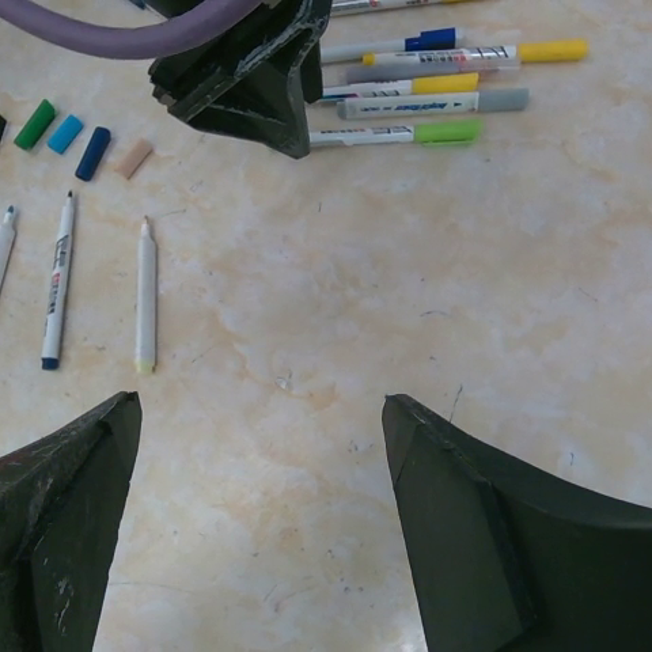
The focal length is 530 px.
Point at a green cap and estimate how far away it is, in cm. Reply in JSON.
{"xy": [459, 132], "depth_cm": 33.9}
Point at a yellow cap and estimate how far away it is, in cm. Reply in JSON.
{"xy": [556, 50], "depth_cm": 34.1}
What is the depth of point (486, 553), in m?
0.082
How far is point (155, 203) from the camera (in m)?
0.382
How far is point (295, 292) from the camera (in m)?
0.343
